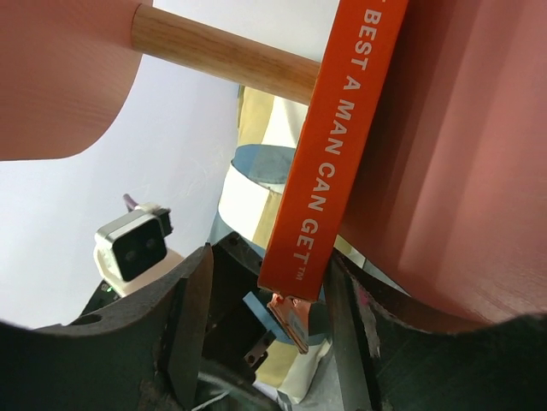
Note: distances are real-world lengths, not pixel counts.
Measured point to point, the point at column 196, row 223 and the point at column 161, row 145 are 19.5 centimeters apart.
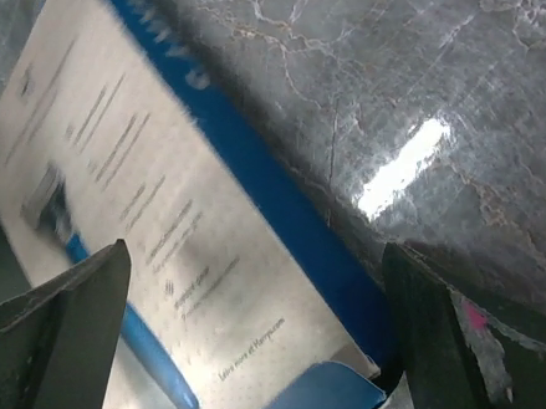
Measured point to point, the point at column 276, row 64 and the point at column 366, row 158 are 4.9 centimeters apart.
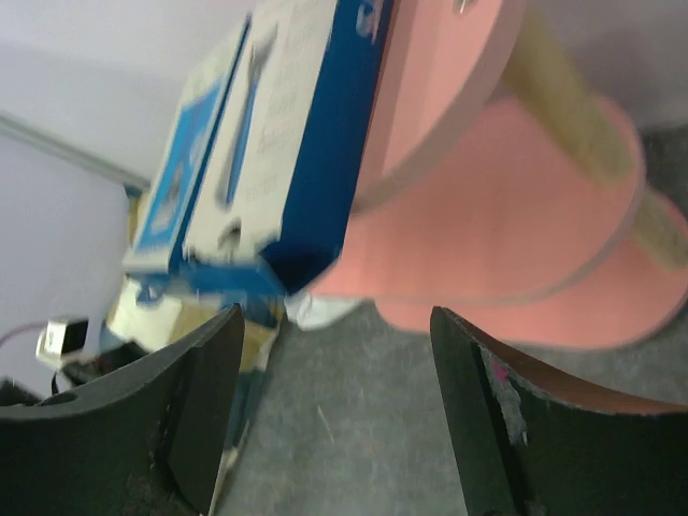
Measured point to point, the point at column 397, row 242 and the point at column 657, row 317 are 23.8 centimeters apart.
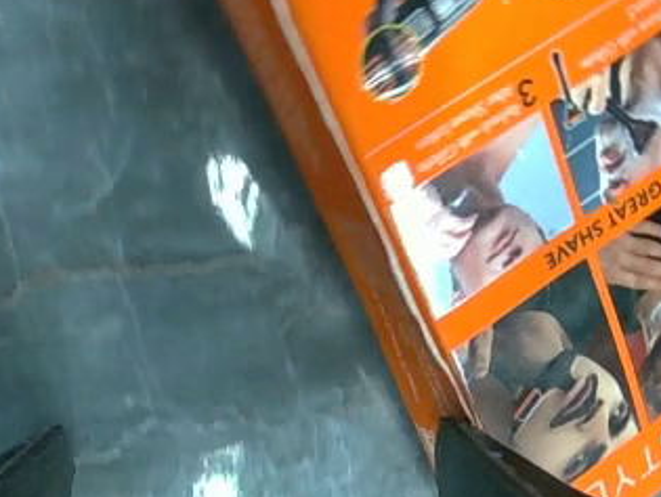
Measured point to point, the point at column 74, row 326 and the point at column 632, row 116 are 10.1 centimeters apart.
